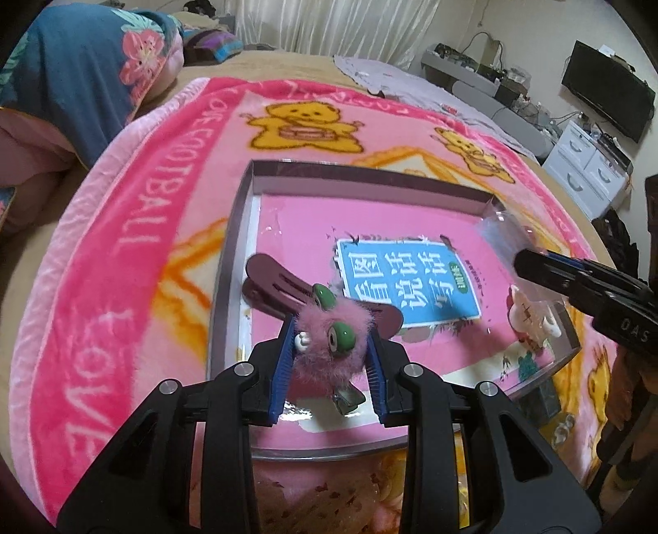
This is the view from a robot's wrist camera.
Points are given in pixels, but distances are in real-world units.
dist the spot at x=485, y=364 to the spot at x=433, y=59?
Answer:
About 298.6 cm.
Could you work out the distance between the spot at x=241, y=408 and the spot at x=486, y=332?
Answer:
About 20.1 cm.
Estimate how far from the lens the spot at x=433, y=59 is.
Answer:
About 187.7 cm.
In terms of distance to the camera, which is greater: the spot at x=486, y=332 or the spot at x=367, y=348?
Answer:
The spot at x=486, y=332.
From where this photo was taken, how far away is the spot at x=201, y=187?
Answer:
About 23.1 cm.
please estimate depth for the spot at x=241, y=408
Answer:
About 6.2 cm.
